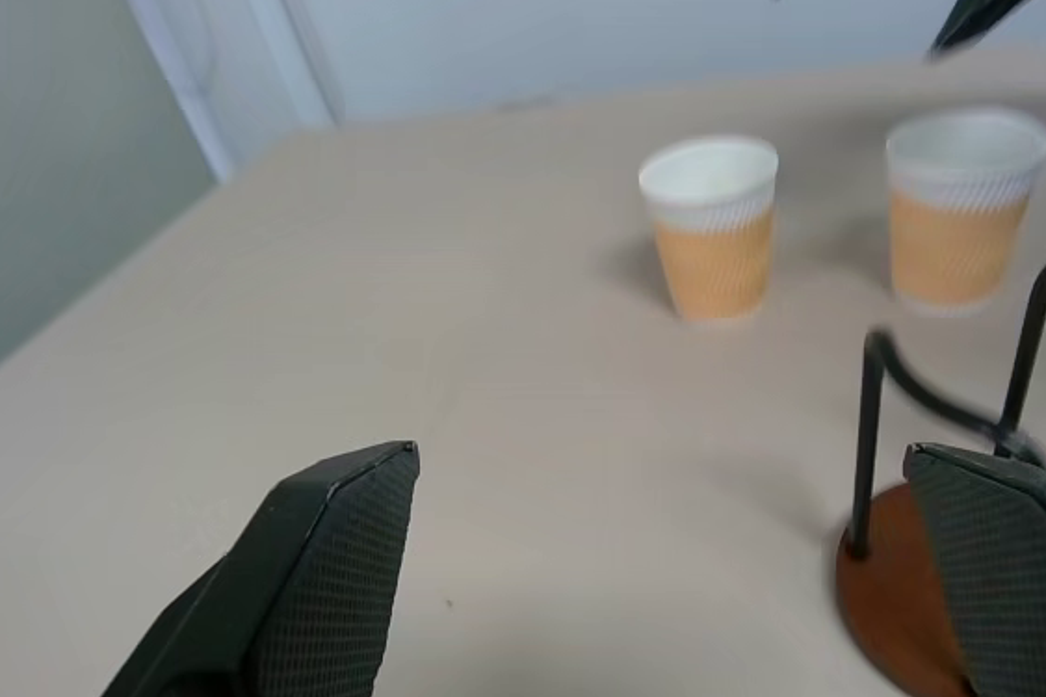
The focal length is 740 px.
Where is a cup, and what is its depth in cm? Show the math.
Position in the image: (705, 244)
Edges: (708, 138), (708, 318)
Span in the image = 318 − 138 = 180 px
Actual span ≈ 9.8 cm
Distance from the camera = focal length × actual span / span in the image = 740 × 9.8 / 180 = 40.3 cm
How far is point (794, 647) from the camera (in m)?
0.27
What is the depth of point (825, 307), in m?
0.41
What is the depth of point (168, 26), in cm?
90.2
